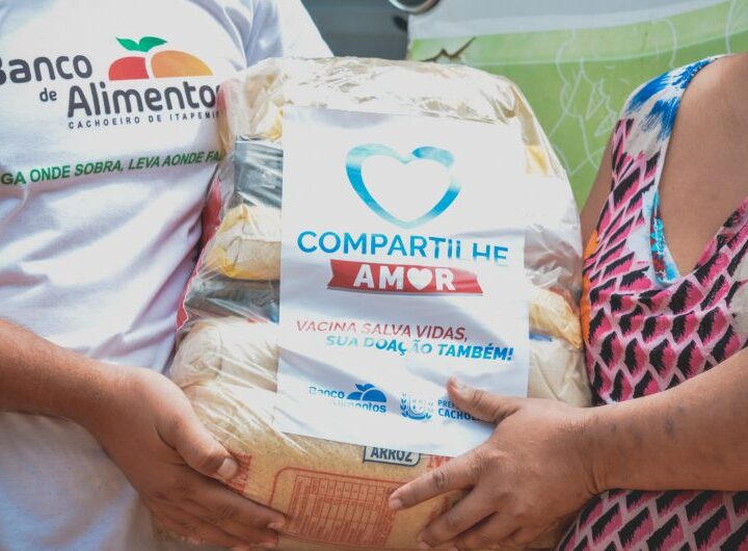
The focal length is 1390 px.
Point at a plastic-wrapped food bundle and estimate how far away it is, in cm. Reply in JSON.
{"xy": [250, 295], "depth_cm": 121.8}
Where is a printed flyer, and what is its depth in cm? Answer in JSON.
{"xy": [400, 276], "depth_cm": 120.1}
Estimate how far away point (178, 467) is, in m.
1.185
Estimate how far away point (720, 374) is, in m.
1.111
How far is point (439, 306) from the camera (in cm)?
120.1
